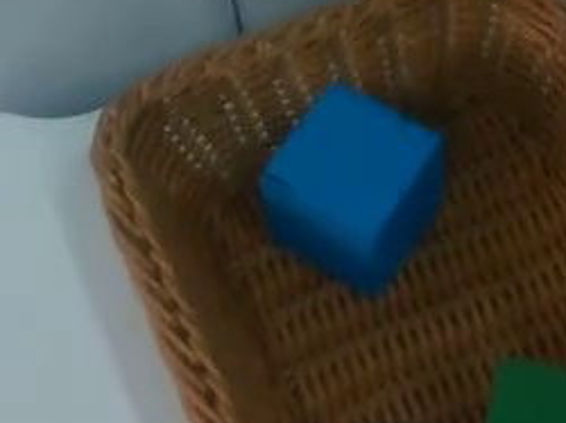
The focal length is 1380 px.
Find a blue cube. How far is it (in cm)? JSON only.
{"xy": [352, 186], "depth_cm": 49.3}
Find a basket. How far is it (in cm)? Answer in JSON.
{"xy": [157, 295], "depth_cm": 47.5}
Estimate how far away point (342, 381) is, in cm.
50.9
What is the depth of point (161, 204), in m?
0.517
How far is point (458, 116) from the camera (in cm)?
56.5
